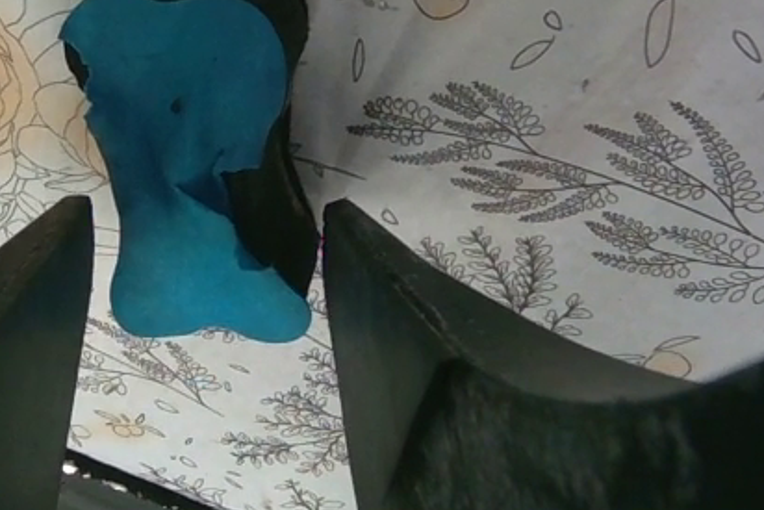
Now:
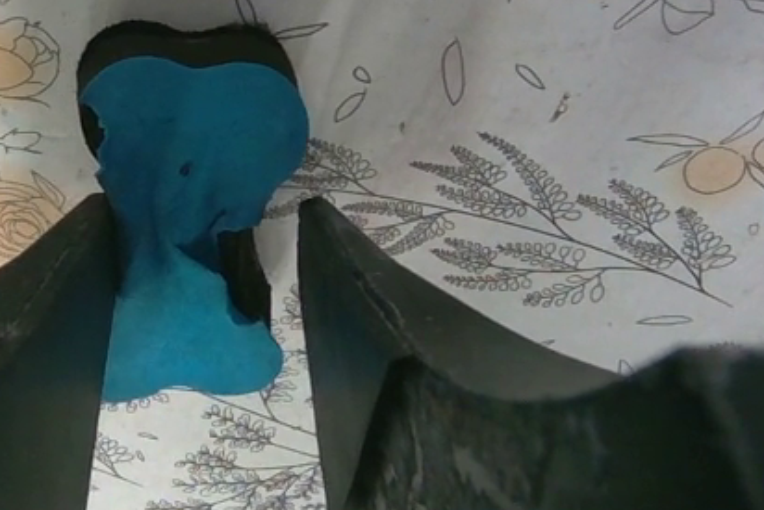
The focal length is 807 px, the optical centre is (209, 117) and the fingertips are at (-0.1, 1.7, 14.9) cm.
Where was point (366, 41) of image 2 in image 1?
out of view
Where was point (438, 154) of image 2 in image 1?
[619, 120]
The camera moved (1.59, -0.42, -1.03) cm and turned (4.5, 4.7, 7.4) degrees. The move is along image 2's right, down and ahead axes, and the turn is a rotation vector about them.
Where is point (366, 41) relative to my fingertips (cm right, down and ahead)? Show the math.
Match in image 1: out of view, so can't triangulate
Depth ≈ 14.4 cm
Right of the camera = (x - centre x) * depth / focal length = (366 - 209) * 14.4 / 807 = 2.8 cm
Down from the camera = (y - centre y) * depth / focal length = (41 - 117) * 14.4 / 807 = -1.4 cm
Offset = (right, down, depth) - fingertips = (2.8, -1.4, 14.4) - (-0.1, 1.7, 14.9) = (2.9, -3.1, -0.5) cm
Between the fingers? no
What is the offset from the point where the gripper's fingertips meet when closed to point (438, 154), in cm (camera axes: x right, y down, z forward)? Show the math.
Match in image 1: (619, 120)
Lens distortion: small
Corrected for the turn = (619, 120) rotated by (-4.5, -4.7, -7.4) degrees = (540, 135)
Shift in x = 540 - 438 = 102 px
Pixels from centre = 540 - 209 = 331 px
Depth = (focal length * move right - pixels from centre * move ahead) / shift = (807 * 1.59 - 331 * (-1.03)) / 102 = (1283.13 - (-340.93)) / 102 = 1624.06 / 102 = 15.9 cm
Right of the camera = (x - centre x) * depth / focal length = (438 - 209) * 15.9 / 807 = 4.5 cm
Down from the camera = (y - centre y) * depth / focal length = (154 - 117) * 15.9 / 807 = 0.7 cm
Offset = (right, down, depth) - fingertips = (4.5, 0.7, 15.9) - (-0.1, 1.7, 14.9) = (4.6, -1.0, 1.0) cm
Between the fingers? maybe
